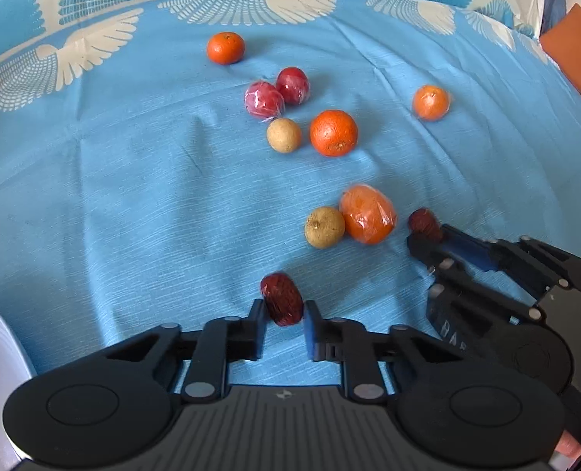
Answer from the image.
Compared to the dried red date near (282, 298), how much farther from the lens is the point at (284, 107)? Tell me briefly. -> It's 76 mm farther away.
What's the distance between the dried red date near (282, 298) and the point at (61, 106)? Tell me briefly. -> It's about 298 mm.
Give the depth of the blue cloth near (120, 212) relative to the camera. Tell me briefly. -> Maybe 178 mm.
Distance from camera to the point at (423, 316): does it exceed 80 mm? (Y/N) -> Y
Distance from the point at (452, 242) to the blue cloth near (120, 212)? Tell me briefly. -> It comes to 238 mm.
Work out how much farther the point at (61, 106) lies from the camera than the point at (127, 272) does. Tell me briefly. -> Roughly 46 mm farther from the camera.
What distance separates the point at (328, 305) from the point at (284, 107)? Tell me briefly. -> Looks like 160 mm.
